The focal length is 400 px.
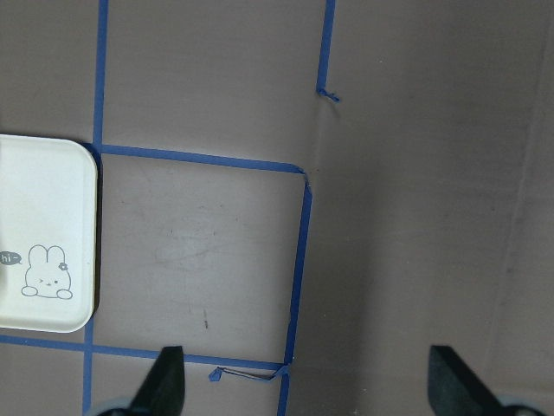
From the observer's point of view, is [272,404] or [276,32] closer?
[276,32]

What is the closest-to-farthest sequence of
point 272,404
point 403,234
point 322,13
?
point 322,13
point 403,234
point 272,404

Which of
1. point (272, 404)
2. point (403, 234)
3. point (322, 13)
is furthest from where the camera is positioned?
point (272, 404)

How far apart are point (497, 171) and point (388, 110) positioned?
0.467ft

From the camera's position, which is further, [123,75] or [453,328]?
[453,328]

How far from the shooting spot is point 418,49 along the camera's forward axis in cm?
43.3

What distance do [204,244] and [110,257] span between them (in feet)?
0.363

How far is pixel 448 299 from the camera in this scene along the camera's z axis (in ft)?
1.553

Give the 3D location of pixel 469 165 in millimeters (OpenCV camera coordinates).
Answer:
(214, -49, 451)

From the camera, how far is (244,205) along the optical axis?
1.499 ft

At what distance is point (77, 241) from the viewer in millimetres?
460

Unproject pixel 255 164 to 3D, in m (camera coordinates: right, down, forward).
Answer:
(-0.026, -0.051, 0.449)

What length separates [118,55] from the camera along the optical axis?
0.433 m

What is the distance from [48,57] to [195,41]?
16.1cm

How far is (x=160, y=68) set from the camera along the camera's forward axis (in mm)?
435

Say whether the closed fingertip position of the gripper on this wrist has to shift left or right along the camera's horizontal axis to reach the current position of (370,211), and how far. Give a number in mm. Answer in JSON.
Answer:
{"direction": "right", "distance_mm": 92}

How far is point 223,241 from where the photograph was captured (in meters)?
0.463

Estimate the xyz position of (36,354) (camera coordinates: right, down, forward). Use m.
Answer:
(-0.292, 0.174, 0.482)

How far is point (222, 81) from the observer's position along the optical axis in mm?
437

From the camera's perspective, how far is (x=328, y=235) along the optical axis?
46.2cm

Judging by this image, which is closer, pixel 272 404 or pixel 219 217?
pixel 219 217

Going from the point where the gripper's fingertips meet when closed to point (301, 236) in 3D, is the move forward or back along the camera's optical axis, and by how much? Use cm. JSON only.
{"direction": "forward", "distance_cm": 30.2}

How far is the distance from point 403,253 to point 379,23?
0.255 m

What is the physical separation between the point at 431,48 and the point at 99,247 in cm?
43.2

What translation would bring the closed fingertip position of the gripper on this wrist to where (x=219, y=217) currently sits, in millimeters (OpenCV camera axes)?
(-81, -49, 298)

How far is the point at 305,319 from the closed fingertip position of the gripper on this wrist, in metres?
0.325
